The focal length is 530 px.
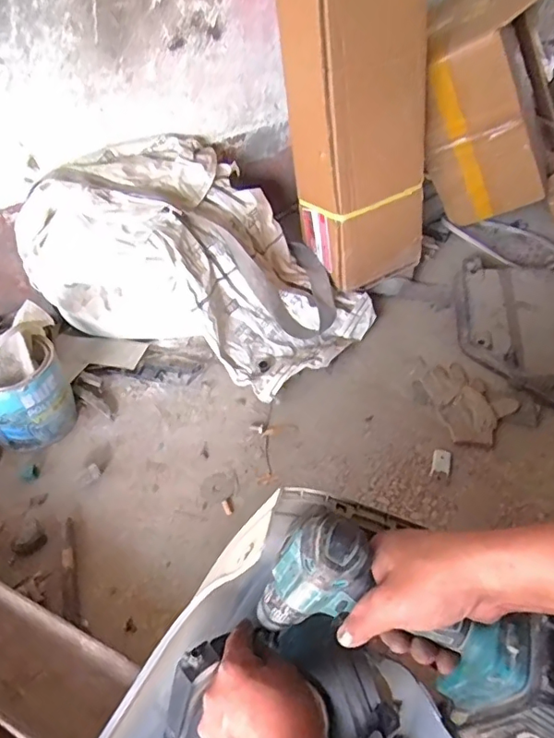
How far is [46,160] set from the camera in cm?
111.4

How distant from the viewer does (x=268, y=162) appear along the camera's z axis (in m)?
1.453

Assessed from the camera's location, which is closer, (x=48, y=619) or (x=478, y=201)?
(x=48, y=619)

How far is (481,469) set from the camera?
3.035 feet

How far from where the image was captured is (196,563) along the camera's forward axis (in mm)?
842

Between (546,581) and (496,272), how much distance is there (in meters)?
1.065

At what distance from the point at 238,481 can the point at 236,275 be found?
16.87 inches

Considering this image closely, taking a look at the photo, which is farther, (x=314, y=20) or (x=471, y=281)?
(x=471, y=281)

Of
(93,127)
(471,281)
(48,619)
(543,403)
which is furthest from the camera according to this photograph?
(471,281)

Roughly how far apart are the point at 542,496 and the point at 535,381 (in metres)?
0.244

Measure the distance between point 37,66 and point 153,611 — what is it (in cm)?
101.4

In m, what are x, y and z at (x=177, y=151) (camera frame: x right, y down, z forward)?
(-0.226, -0.494, 1.198)

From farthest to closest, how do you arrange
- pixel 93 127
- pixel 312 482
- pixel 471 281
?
1. pixel 471 281
2. pixel 93 127
3. pixel 312 482

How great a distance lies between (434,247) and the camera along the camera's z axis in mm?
1422

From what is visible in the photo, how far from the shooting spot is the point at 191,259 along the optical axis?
102.2 centimetres

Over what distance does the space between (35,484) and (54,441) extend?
92 mm

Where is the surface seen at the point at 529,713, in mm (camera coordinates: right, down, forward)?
(177, 242, 370)

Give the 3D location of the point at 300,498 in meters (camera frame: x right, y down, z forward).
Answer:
(0.020, 0.109, 0.444)

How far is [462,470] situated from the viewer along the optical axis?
36.31 inches

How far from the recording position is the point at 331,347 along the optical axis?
113.0 cm

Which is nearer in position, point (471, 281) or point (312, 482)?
point (312, 482)

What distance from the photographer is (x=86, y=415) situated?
103.3 centimetres

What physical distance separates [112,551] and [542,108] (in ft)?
4.647
